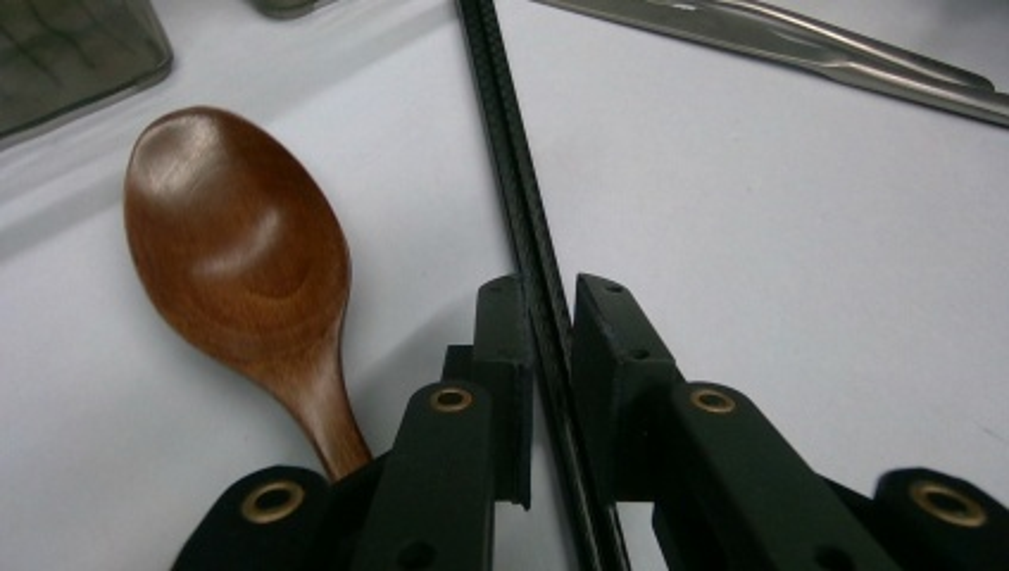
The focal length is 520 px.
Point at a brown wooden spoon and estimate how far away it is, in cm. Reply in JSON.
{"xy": [239, 260], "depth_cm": 11.3}
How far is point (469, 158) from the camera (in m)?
0.153
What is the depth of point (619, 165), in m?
0.161
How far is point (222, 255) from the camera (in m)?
0.113
